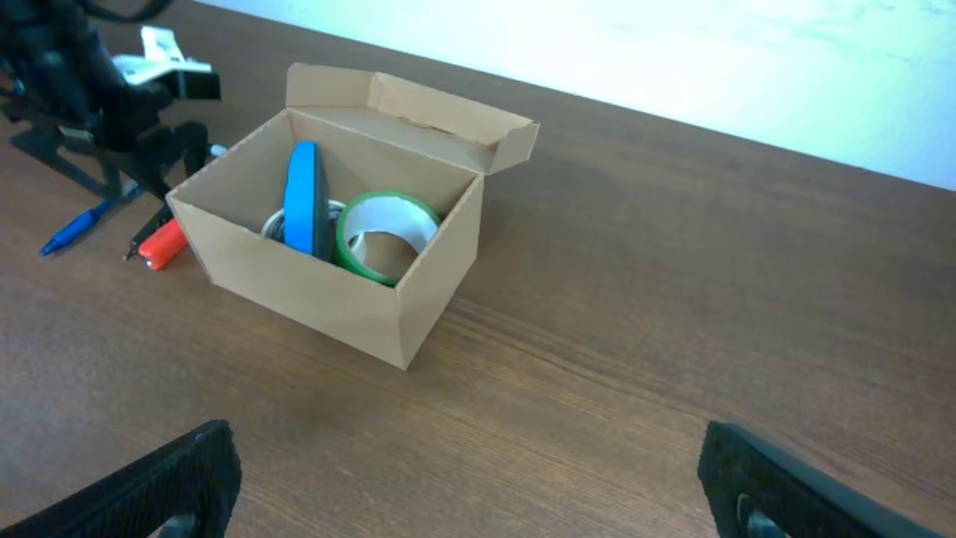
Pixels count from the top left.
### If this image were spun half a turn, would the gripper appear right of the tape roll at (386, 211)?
no

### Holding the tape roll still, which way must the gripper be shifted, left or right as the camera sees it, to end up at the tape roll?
left

